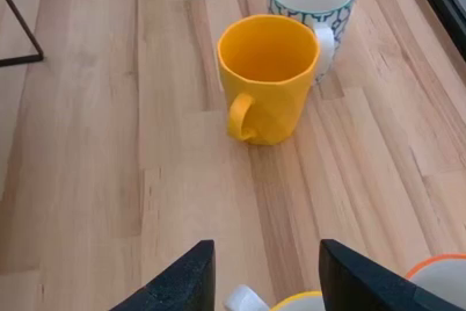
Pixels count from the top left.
With the gripper as reference, the patterned white mug located at (x=314, y=0) sits to the right.
From the fingertips, the distance to the orange-rimmed white mug located at (x=464, y=279) comes to 0.176 m.
Measured along the approach axis, the fingertips are short of the patterned white mug located at (x=314, y=0) by 0.299 m.
To line the gripper up with the patterned white mug located at (x=314, y=0) in its own frame, it must move 0.098 m up.
